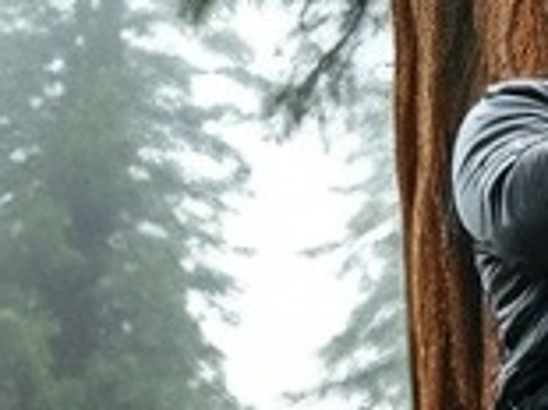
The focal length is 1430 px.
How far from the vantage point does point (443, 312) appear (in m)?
2.34

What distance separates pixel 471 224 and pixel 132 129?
23.8 metres

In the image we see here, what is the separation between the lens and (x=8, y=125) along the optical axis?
79.5 feet

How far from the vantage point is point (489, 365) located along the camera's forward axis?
2.19 m

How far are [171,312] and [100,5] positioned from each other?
7642 millimetres

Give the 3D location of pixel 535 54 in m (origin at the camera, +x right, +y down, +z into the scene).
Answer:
(0.43, -0.24, 2.31)

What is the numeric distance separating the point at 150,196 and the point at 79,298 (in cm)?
266

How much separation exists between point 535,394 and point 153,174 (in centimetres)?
2309

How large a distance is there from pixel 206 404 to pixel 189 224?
3.42 metres

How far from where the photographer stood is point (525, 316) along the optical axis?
1713 millimetres

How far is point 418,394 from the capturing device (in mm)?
2453

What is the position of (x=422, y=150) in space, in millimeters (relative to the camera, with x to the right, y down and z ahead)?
(282, -104, 2709)

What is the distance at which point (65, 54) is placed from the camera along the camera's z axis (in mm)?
25737

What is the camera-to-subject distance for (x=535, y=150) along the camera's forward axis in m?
1.62

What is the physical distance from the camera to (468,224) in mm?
1799

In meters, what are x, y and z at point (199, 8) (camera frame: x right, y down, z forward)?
(-0.41, -1.09, 7.91)

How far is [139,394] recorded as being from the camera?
2070 centimetres
